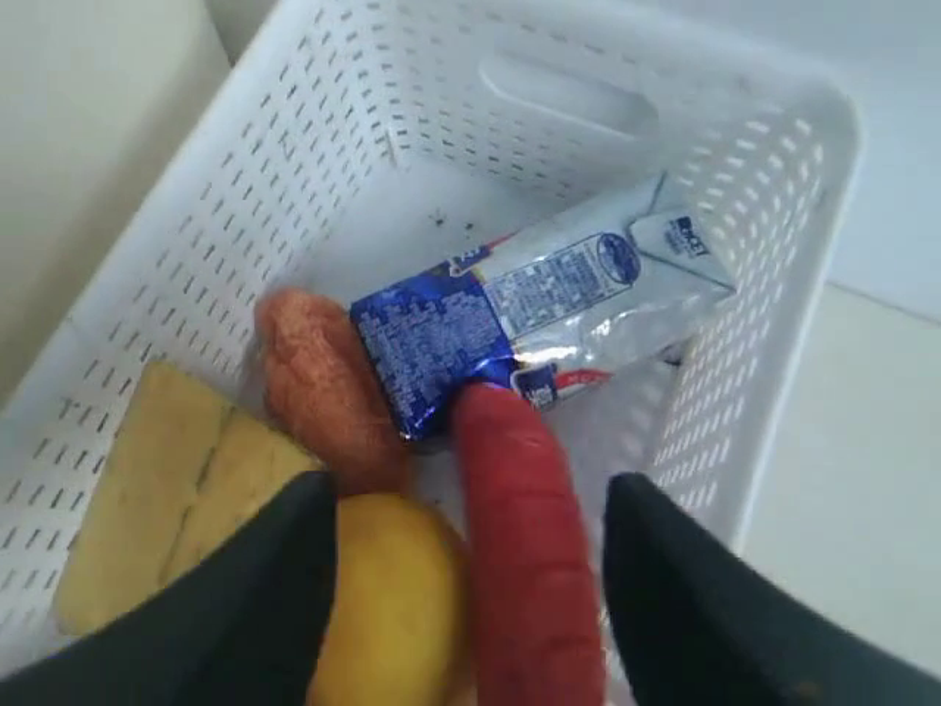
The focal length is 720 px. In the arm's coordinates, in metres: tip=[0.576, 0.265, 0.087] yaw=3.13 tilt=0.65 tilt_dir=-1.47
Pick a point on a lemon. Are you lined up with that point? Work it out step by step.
Lemon: at (393, 650)
Where the gripper would land, going straight down: (484, 530)
Gap right in the picture ≈ -0.021 m
Gap up in the picture ≈ -0.025 m
Picture right, in the arm's axes = (cos(yaw), sin(yaw)) = (cos(3.13), sin(3.13)) = (-1.000, 0.012)
Picture up, in the arm's axes = (-sin(yaw), cos(yaw)) = (-0.012, -1.000)
Move = gap right × picture right + gap up × picture up = -0.021 × (-1.000, 0.012) + (-0.025) × (-0.012, -1.000) = (0.021, 0.025) m
New position = tip + move = (0.576, 0.265) + (0.021, 0.025) = (0.597, 0.290) m
Length of the move = √(0.021² + 0.025²) = 0.033 m
Lined up (within 0.02 m)? 0.033 ≥ 0.02, so no
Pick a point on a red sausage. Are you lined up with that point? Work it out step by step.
Red sausage: at (547, 572)
Where the gripper would land, going straight down: (484, 530)
Gap right in the picture ≈ 0.013 m
Gap up in the picture ≈ -0.008 m
Picture right, in the arm's axes = (cos(yaw), sin(yaw)) = (cos(3.13), sin(3.13)) = (-1.000, 0.012)
Picture up, in the arm's axes = (-sin(yaw), cos(yaw)) = (-0.012, -1.000)
Move = gap right × picture right + gap up × picture up = 0.013 × (-1.000, 0.012) + (-0.008) × (-0.012, -1.000) = (-0.013, 0.008) m
New position = tip + move = (0.576, 0.265) + (-0.013, 0.008) = (0.563, 0.273) m
Length of the move = √((-0.013)² + 0.008²) = 0.015 m
Lined up (within 0.02 m)? 0.015 < 0.02, so yes
